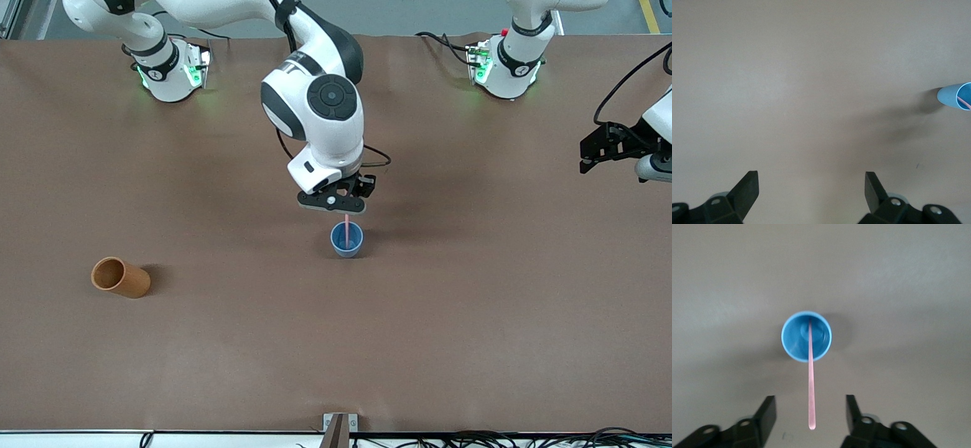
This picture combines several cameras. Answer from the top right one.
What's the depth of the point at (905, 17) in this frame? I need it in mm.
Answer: 562 millimetres.
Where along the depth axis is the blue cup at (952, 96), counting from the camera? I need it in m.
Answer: 0.515 metres.
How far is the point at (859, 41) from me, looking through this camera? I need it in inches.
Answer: 22.5 inches.
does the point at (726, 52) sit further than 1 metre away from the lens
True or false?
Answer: False.
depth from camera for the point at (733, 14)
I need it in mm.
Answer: 557 millimetres.
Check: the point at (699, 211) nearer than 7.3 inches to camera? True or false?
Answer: True.
